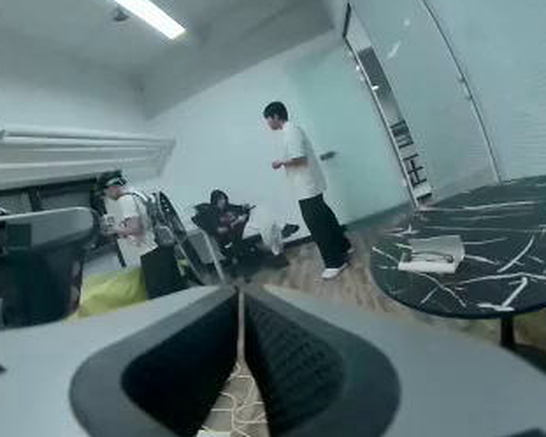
Taking 1ft as the threshold, is the case at 434,255 beyond it from the camera? Yes or no? Answer: Yes
the depth at the person stands at 301,178? Answer: ~7.9ft
Could you check if the spot at 373,83 is closer to the camera than 20ft? Yes or no? Answer: Yes
Give me the depth of the spot at 313,271. Answer: ~9.1ft
Let me know the depth of the spot at 99,150. Answer: ~8.0ft
is the camera less than 5ft away from the spot at 374,211
Yes or no? Answer: No
So how far is the case at 434,255 from the spot at 99,150? Answer: ~10.0ft
